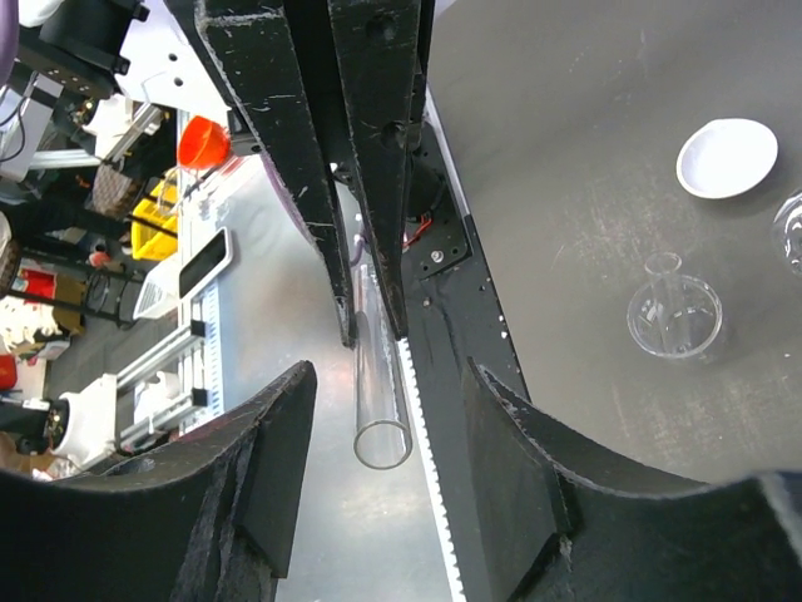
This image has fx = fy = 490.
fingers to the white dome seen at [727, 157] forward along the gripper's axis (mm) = 249
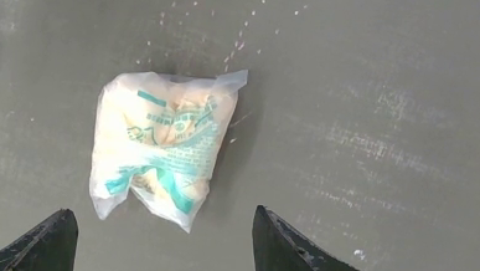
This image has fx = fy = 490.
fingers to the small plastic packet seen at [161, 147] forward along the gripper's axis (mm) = 92
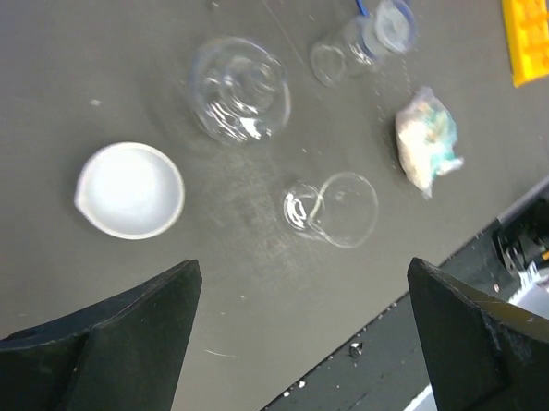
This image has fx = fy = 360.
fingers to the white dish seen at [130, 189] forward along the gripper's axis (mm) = 94
